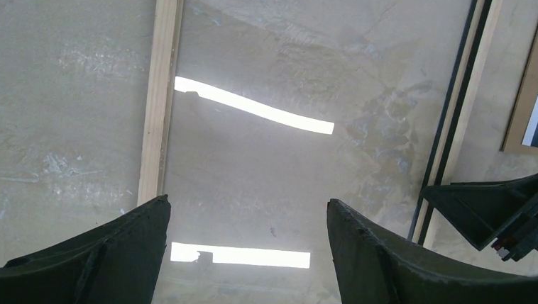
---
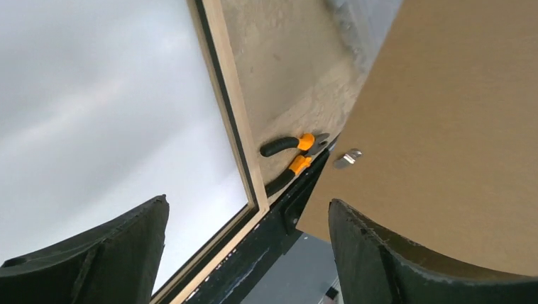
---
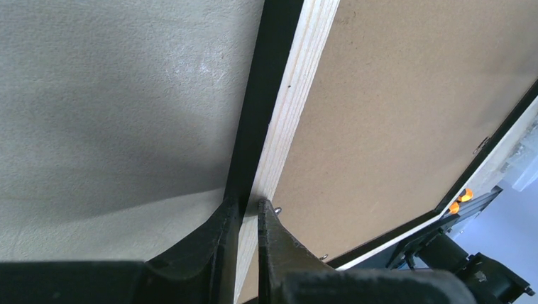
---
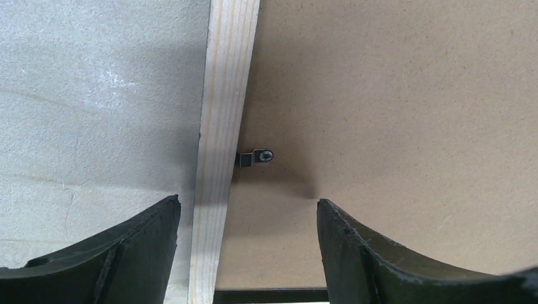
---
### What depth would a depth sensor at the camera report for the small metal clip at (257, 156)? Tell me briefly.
Close to 0.148 m.

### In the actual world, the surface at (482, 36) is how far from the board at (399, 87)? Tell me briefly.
About 0.038 m.

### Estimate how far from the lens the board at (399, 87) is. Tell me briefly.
0.137 m from the camera.

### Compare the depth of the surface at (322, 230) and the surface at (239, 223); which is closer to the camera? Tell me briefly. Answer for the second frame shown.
Closer: the surface at (322, 230)

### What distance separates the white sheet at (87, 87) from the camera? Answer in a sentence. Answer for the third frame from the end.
It's roughly 0.181 m from the lens.

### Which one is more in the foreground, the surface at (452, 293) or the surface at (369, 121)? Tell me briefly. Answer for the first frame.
Looks like the surface at (452, 293).

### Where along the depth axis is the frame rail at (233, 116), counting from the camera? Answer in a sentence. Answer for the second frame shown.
It's about 0.272 m away.

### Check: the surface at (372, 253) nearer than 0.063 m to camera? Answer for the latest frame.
no

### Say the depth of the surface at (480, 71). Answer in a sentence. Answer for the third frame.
That's 0.233 m.

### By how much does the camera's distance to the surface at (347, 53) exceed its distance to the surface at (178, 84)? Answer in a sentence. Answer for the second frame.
The gap is 0.182 m.

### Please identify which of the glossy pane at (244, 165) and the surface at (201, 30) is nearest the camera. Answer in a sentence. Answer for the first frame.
The surface at (201, 30) is nearer the lens.

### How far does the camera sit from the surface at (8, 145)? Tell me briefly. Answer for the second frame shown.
Close to 0.160 m.

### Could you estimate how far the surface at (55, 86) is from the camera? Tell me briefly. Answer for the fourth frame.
About 0.118 m from the camera.

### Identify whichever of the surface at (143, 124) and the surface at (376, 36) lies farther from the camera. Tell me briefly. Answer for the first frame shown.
The surface at (376, 36).

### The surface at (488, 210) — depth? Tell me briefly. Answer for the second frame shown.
Maybe 0.193 m.

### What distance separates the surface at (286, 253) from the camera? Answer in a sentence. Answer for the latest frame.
The camera is 0.193 m from the surface at (286, 253).

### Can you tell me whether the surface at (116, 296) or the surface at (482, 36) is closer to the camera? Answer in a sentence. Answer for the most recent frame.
It looks like the surface at (116, 296) is nearer.

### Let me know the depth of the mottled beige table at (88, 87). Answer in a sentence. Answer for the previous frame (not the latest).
The camera is 0.092 m from the mottled beige table at (88, 87).

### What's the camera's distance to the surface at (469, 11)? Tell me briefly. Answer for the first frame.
Approximately 0.332 m.

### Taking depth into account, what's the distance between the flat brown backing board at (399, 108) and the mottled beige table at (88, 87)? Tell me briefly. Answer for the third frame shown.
Estimated: 0.174 m.

